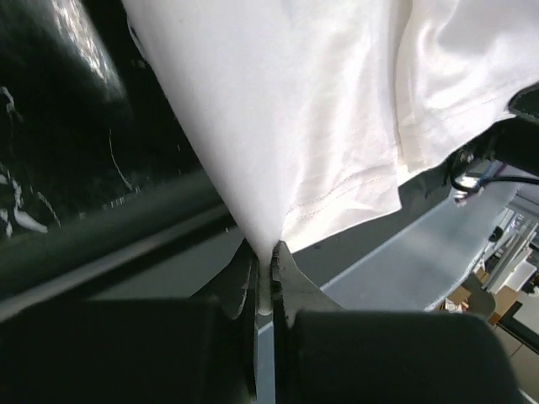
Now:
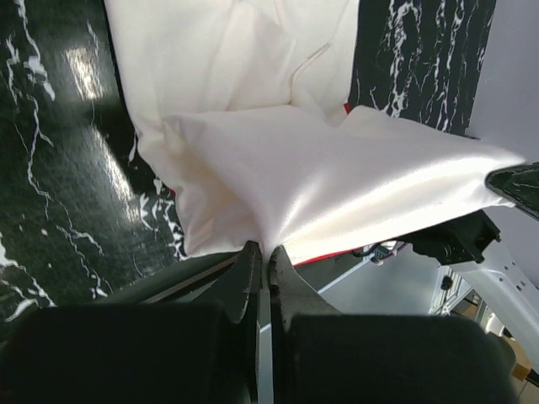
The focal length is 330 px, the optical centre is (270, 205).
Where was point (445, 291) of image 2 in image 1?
[489, 244]
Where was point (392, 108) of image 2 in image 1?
out of view
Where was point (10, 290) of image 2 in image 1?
out of view
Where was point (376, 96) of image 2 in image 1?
out of view
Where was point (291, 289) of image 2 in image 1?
on the gripper
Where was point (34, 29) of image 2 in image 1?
out of view
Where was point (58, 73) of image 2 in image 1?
out of view
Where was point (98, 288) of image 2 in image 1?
[19, 214]
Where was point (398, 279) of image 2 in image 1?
[463, 228]
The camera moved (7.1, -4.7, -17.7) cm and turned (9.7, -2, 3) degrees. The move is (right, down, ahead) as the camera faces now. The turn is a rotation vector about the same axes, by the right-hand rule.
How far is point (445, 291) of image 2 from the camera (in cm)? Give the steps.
In image 1: (489, 244)
Lens distortion: small
With the camera's turn undone = (489, 244) rotated by (-9.7, 2, -3) degrees = (517, 291)
Shift in x = 517 - 445 = 72 px
Pixels from centre = 517 - 270 = 247 px
Depth = (focal length · move right - pixels from centre · move ahead) / shift = (330 · 7.1 - 247 · (-17.7)) / 72 = (2343 - (-4371.9)) / 72 = 6714.9 / 72 = 93.3 cm
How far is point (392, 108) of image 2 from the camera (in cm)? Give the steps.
In image 1: out of view, so can't triangulate
Depth ≈ 46.4 cm
